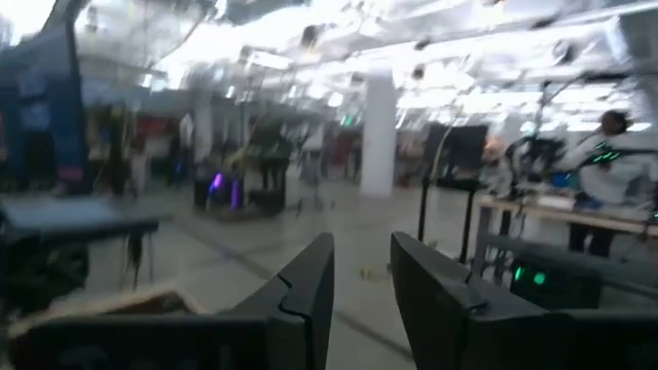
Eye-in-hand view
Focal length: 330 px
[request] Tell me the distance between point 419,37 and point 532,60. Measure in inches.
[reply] approx. 70 inches
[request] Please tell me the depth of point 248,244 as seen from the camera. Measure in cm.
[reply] approx. 397 centimeters
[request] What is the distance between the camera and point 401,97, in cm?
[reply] approx. 585 centimeters
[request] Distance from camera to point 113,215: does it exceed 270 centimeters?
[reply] no
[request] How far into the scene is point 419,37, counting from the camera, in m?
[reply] approx. 5.59 meters
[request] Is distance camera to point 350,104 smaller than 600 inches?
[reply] yes
